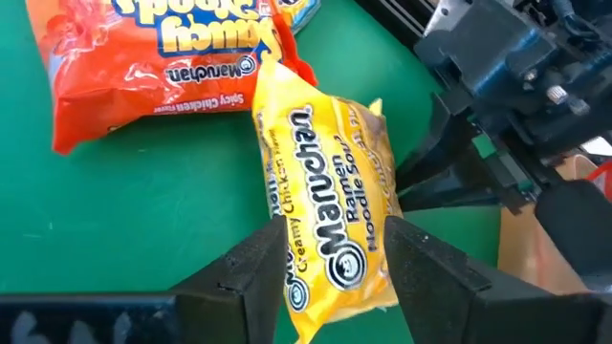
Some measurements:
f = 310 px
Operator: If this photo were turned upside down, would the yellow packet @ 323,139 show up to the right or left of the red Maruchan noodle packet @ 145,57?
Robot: left
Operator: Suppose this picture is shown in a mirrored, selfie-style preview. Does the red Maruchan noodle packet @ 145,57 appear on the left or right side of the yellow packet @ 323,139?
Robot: right
